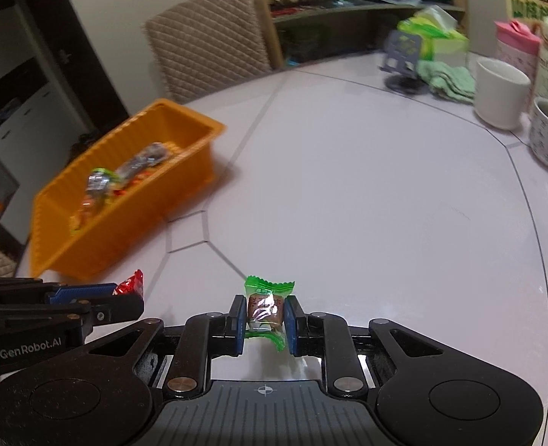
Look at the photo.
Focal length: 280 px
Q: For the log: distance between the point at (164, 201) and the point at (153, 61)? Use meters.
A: Looks like 1.185 meters.
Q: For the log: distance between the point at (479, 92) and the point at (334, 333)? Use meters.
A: Looks like 0.410 meters.
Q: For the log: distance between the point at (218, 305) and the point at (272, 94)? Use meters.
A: Looks like 0.384 meters.
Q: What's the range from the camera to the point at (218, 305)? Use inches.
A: 9.3 inches or so.
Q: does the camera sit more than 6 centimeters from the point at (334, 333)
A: yes
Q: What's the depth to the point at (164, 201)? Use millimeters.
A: 311 millimeters, roughly.
